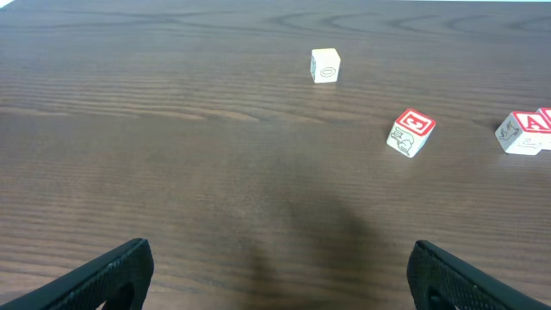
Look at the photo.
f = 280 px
nearest pick (the surface at (200, 62), the surface at (158, 166)) - the surface at (158, 166)
the surface at (445, 105) depth estimate - 32.9 cm
farther-by the surface at (85, 124) vs the surface at (374, 297) - 11.7 cm
